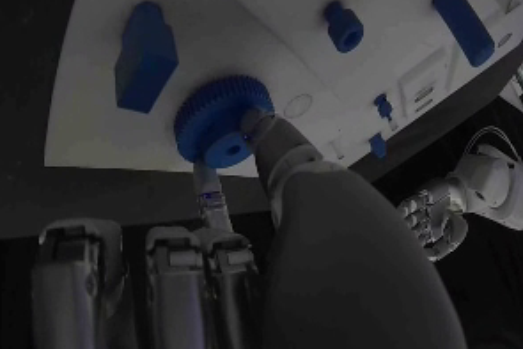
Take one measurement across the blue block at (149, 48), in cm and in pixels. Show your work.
Physical span ≈ 2.9 cm
Edges: (135, 111), (159, 9)
Apparent span = √((159 - 135)² + (111 - 9)²) = 105 px
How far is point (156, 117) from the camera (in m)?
0.115
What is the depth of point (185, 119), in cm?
11.4
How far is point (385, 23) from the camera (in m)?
0.103
